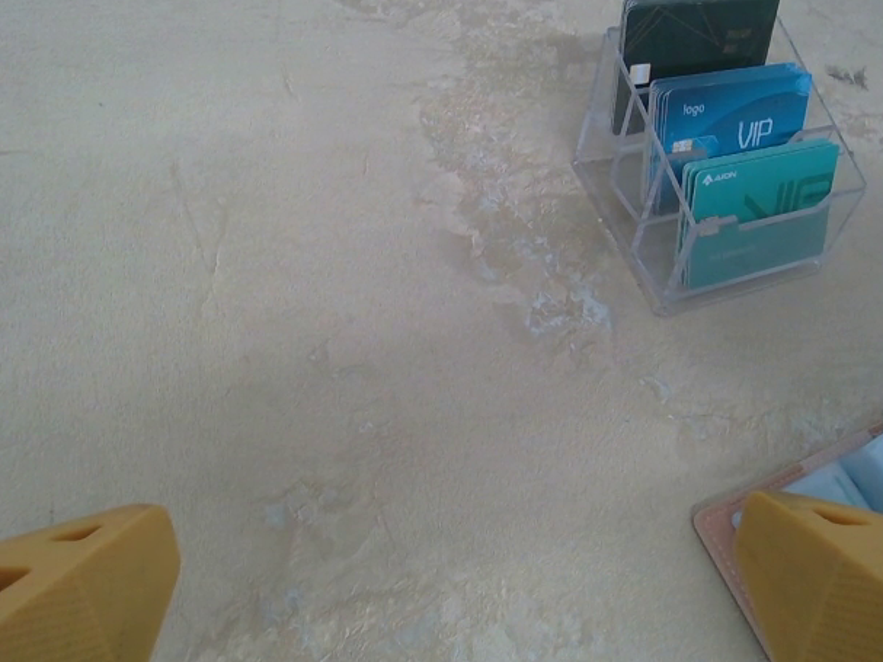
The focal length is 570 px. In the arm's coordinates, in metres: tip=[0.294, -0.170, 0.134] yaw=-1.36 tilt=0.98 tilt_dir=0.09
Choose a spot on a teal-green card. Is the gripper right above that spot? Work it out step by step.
Teal-green card: pixel (757, 188)
Going straight down, the gripper lands at: (388, 580)
Offset right in the picture ≈ 0.154 m
Offset up in the picture ≈ 0.160 m
Picture right, in the arm's axes = (cos(yaw), sin(yaw)) = (cos(-1.36), sin(-1.36)) = (0.209, -0.978)
Picture up, in the arm's axes = (-sin(yaw), cos(yaw)) = (0.978, 0.209)
Move = offset right × picture right + offset up × picture up = 0.154 × (0.209, -0.978) + 0.160 × (0.978, 0.209) = (0.189, -0.117) m
Target = tip + move = (0.294, -0.170) + (0.189, -0.117) = (0.483, -0.287) m
Length of the move = √(0.189² + (-0.117)²) = 0.222 m
Lined up (within 0.02 m)? 0.222 ≥ 0.02, so no
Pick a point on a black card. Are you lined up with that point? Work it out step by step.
Black card: pixel (698, 35)
Going straight down, the gripper lands at: (388, 580)
Offset right in the picture ≈ 0.124 m
Offset up in the picture ≈ 0.224 m
Picture right, in the arm's axes = (cos(yaw), sin(yaw)) = (cos(-1.36), sin(-1.36)) = (0.209, -0.978)
Picture up, in the arm's axes = (-sin(yaw), cos(yaw)) = (0.978, 0.209)
Move = offset right × picture right + offset up × picture up = 0.124 × (0.209, -0.978) + 0.224 × (0.978, 0.209) = (0.245, -0.074) m
Target = tip + move = (0.294, -0.170) + (0.245, -0.074) = (0.539, -0.244) m
Length of the move = √(0.245² + (-0.074)²) = 0.256 m
Lined up (within 0.02 m)? 0.256 ≥ 0.02, so no
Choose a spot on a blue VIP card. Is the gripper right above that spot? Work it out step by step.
Blue VIP card: pixel (735, 108)
Going straight down, the gripper lands at: (388, 580)
Offset right in the picture ≈ 0.143 m
Offset up in the picture ≈ 0.194 m
Picture right, in the arm's axes = (cos(yaw), sin(yaw)) = (cos(-1.36), sin(-1.36)) = (0.209, -0.978)
Picture up, in the arm's axes = (-sin(yaw), cos(yaw)) = (0.978, 0.209)
Move = offset right × picture right + offset up × picture up = 0.143 × (0.209, -0.978) + 0.194 × (0.978, 0.209) = (0.220, -0.099) m
Target = tip + move = (0.294, -0.170) + (0.220, -0.099) = (0.514, -0.269) m
Length of the move = √(0.220² + (-0.099)²) = 0.241 m
Lined up (within 0.02 m)? 0.241 ≥ 0.02, so no
